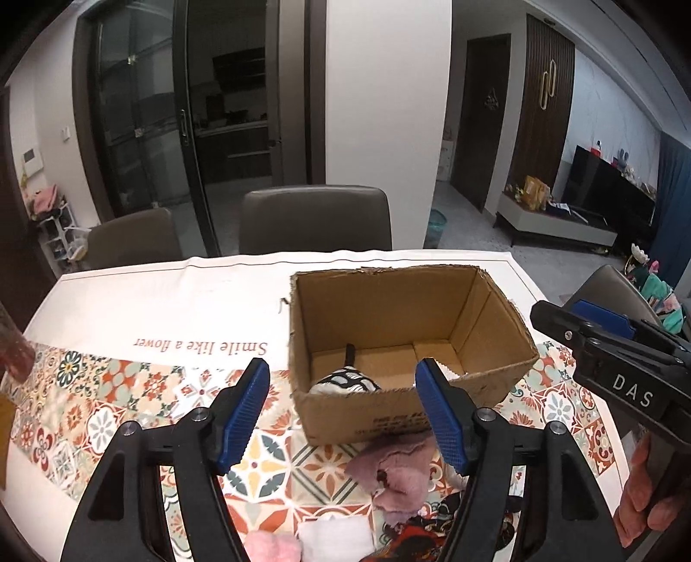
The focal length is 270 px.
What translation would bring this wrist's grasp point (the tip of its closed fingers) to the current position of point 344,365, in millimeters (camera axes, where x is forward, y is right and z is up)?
(233, 3, -65)

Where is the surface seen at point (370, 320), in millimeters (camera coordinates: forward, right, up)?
(347, 37, -34)

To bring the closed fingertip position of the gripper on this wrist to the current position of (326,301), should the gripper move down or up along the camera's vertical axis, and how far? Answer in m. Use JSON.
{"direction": "up", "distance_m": 0.027}

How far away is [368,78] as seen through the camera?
3.023ft

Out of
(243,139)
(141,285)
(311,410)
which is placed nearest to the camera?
(311,410)

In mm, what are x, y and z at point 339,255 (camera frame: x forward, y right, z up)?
(579, -6, 85)

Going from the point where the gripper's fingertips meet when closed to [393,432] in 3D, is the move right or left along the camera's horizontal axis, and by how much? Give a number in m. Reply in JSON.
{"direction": "right", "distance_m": 0.058}

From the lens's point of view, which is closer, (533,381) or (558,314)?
(558,314)

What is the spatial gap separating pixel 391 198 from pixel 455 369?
1199 millimetres

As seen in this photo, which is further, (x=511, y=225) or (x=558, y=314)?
(x=511, y=225)

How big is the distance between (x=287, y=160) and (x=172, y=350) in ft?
4.321

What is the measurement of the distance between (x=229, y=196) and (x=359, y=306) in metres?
2.913

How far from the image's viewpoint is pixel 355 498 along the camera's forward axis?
0.238 m

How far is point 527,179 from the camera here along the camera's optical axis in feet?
6.019

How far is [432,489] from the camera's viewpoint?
24.1 cm

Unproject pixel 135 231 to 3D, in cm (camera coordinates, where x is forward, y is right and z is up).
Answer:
(55.7, -57.4, 17.3)

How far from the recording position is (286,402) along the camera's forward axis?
0.332 m

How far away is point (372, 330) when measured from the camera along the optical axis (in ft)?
1.183

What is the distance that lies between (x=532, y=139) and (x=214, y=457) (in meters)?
2.859

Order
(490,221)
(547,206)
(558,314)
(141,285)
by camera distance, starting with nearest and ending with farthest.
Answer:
(558,314) → (141,285) → (547,206) → (490,221)

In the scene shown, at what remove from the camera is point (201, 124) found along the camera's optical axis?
104.99 inches

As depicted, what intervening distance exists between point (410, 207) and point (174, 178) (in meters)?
1.420

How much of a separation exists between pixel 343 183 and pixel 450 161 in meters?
2.567

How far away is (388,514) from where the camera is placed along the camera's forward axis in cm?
21.0

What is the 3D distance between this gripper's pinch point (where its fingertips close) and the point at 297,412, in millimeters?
106

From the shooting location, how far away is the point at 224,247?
1.904 m

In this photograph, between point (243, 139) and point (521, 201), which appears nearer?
point (521, 201)
